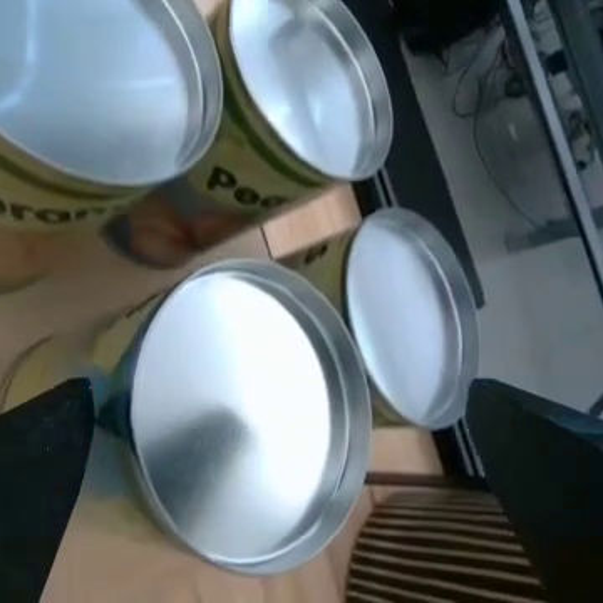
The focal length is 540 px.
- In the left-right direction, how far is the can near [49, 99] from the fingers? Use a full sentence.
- The lateral move that lines the hand up with the can near [49, 99] is 4.6 cm to the left.
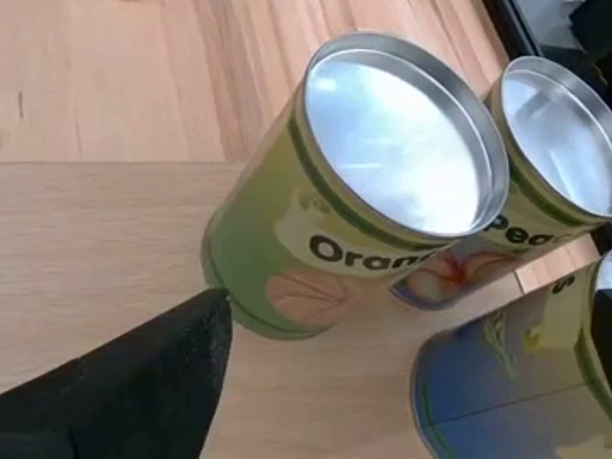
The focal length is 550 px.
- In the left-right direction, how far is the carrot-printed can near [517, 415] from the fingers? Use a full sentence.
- The lateral move that lines the hand up with the carrot-printed can near [517, 415] is 3.9 cm to the right.
